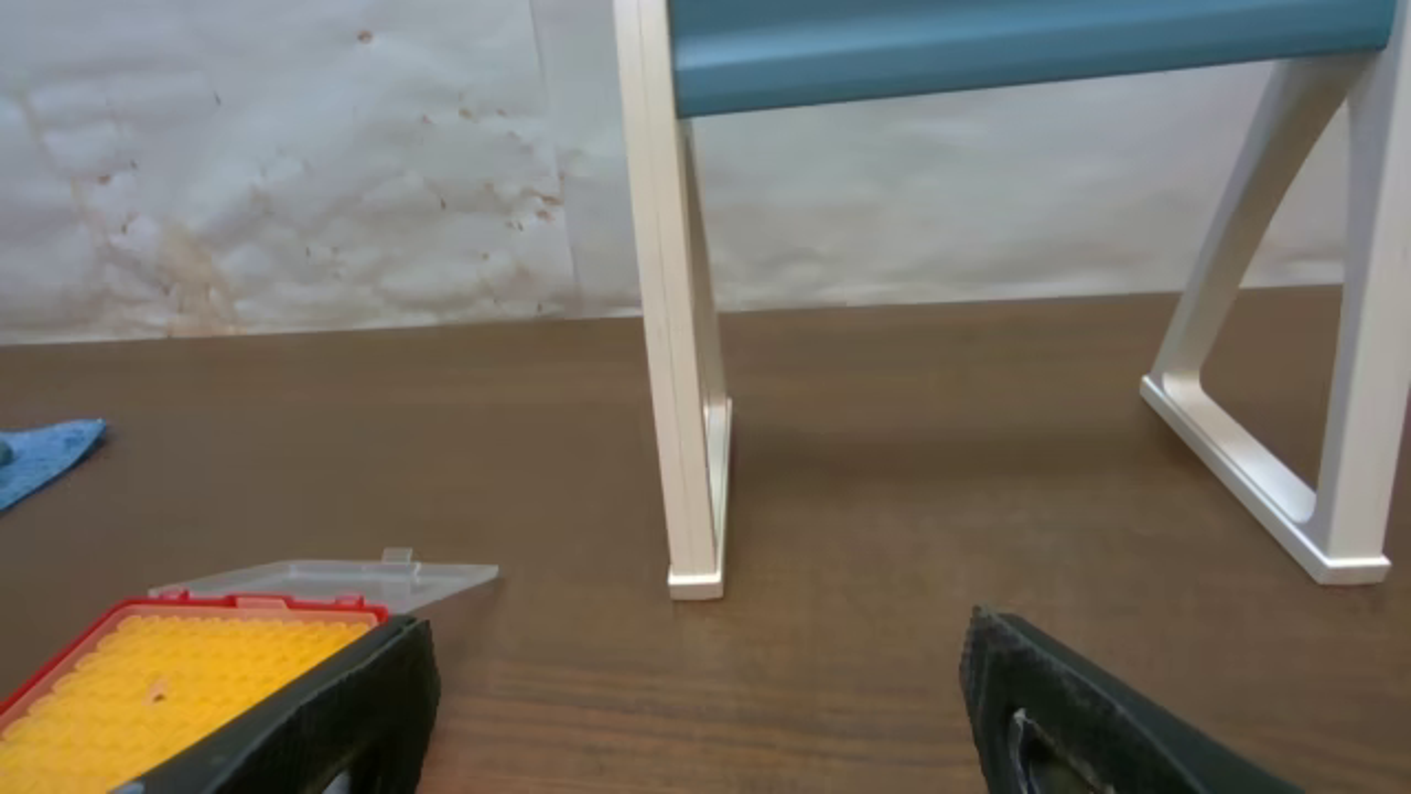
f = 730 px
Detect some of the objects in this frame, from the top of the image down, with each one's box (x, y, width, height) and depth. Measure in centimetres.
1. blue cloth: [0, 419, 106, 93], 52.4 cm
2. yellow pipette tip box: [0, 593, 388, 201], 26.1 cm

